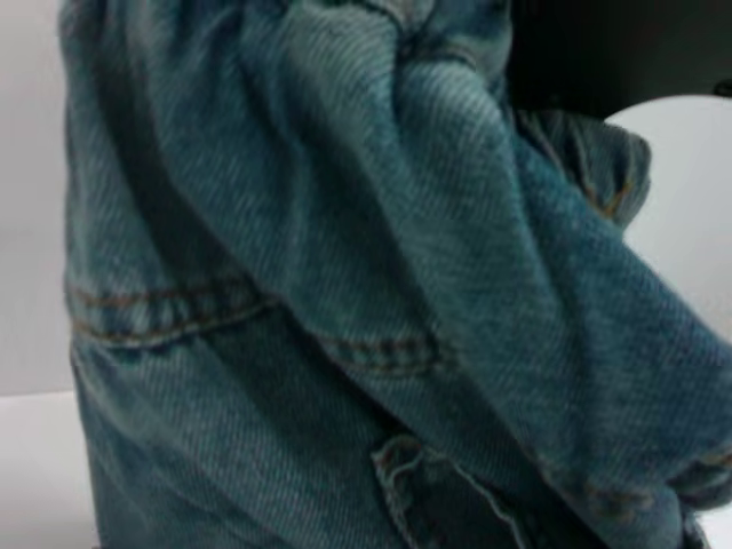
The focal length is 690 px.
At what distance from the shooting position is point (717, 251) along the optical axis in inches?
18.85

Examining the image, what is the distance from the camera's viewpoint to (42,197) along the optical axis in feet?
0.969

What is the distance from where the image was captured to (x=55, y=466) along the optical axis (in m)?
0.324

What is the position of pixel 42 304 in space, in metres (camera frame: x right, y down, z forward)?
(-0.146, 0.013, 0.325)

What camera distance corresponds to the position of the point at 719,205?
455mm

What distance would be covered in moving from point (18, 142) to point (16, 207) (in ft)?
0.099

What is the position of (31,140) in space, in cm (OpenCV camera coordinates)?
(-13.0, -5.5, 27.9)

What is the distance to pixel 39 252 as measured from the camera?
31.0cm

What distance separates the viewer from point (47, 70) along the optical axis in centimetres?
26.6

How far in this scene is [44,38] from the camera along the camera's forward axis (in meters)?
0.259

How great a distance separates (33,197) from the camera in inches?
11.56

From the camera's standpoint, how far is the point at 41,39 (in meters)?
0.259

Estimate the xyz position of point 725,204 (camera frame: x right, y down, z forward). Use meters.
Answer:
(0.237, -0.048, 0.455)
